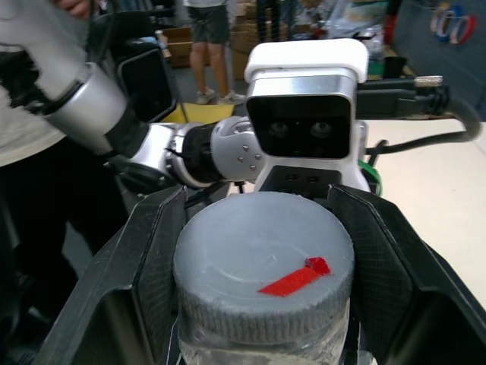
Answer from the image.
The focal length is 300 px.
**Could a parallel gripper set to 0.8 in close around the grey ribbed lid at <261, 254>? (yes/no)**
no

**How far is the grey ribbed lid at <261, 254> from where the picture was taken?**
The depth is 7.4 cm.

